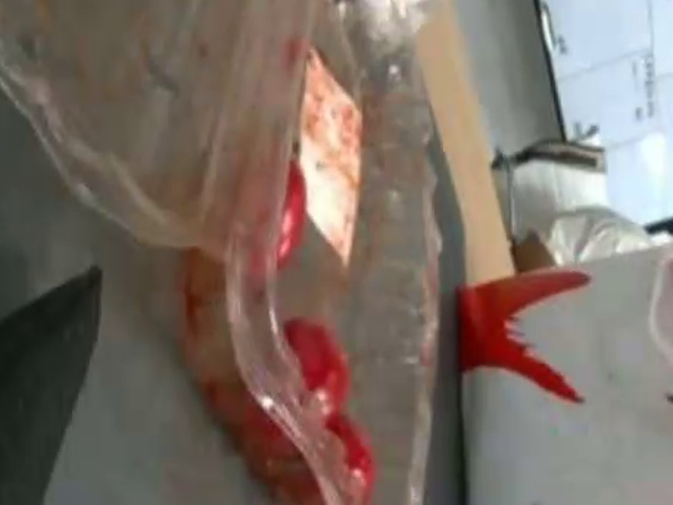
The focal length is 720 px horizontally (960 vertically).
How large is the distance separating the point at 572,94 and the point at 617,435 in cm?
277.3

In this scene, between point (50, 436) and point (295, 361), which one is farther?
point (295, 361)

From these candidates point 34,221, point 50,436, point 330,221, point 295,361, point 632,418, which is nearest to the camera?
point 50,436

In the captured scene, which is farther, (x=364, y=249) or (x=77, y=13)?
(x=364, y=249)

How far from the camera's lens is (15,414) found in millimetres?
91

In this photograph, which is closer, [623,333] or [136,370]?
[136,370]

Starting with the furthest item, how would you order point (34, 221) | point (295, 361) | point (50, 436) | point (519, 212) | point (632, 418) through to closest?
1. point (519, 212)
2. point (632, 418)
3. point (295, 361)
4. point (34, 221)
5. point (50, 436)

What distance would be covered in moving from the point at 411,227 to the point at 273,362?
0.108 m

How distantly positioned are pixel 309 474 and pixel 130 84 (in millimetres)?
87

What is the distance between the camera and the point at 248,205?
0.489 ft

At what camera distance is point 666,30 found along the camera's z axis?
2693 mm

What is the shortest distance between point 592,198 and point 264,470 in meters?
2.133

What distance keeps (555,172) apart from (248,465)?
206.3cm

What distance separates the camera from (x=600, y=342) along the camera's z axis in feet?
1.220

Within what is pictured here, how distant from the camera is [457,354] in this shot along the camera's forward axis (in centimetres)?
44.8

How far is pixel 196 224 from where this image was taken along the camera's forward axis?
143mm

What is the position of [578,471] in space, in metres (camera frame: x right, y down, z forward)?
(0.116, 0.079, 0.341)

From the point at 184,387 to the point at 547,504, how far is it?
238 mm

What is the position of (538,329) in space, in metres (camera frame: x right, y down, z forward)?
(0.114, 0.032, 0.406)

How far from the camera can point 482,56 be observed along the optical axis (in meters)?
3.079

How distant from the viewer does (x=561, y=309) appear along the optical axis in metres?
0.403

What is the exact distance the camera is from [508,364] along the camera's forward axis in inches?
15.96

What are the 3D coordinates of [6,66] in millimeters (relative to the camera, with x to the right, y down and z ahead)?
(-58, -25, 127)
